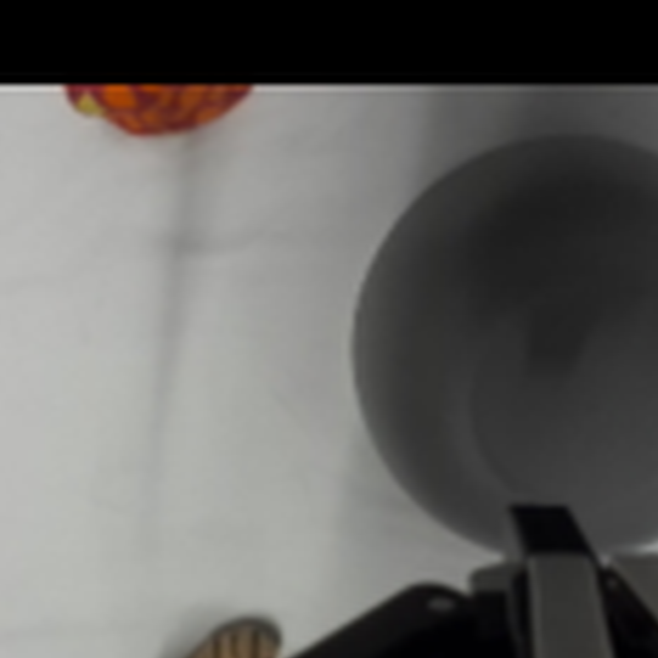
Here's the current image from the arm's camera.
Q1. What distance separates the grey bowl located at <570, 329> from the camera? Roughly is fine.
A1. 221 millimeters.

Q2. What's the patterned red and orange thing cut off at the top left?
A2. It's a rounded object with a red, orange and yellow pattern, but too little of it shows to say exactly what it is.

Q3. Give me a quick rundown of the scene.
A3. A round grey bowl sits on a white, slightly creased surface, with part of the black and grey gripper in front of it at the bottom right. A red and orange patterned object is cut off at the top left, and a brown striped item with a dark edge pokes in at the bottom. There's a plain black band across the top of the image.

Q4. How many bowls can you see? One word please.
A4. One

